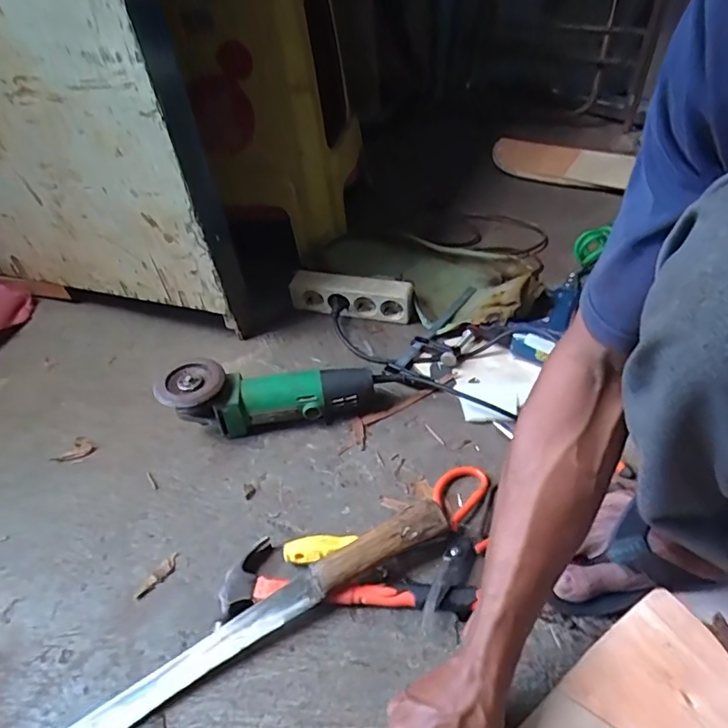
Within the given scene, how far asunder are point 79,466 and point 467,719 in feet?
1.749

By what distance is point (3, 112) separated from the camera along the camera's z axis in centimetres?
66.0

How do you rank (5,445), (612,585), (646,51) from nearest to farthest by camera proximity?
(612,585)
(5,445)
(646,51)

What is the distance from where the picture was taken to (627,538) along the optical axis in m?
0.517

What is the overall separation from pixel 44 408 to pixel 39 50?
0.446 meters

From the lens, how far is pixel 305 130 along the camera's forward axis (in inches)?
36.46

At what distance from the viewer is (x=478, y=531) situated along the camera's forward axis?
0.583 meters

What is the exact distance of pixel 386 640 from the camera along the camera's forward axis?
50.7 centimetres

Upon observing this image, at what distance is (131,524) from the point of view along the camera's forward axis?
0.607 meters

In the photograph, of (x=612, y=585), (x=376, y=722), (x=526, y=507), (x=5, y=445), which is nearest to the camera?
(x=526, y=507)

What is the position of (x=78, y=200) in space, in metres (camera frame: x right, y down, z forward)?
(-0.386, -0.221, 0.725)

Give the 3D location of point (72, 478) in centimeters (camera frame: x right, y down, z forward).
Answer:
(-35.8, 14.0, 65.8)

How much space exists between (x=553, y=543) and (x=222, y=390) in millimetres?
412

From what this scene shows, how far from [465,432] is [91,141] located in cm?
57.8

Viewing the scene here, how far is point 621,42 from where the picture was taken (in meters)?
1.374

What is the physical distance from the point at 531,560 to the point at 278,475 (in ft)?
1.118

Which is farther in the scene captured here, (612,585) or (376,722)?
(612,585)

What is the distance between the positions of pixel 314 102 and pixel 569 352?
0.709 meters

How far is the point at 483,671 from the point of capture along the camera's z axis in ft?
1.260

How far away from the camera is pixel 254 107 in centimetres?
82.8

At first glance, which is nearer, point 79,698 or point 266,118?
point 79,698

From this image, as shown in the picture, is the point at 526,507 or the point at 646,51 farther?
the point at 646,51

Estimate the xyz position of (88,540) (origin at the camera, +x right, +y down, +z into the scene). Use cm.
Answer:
(-30.7, 19.6, 59.6)
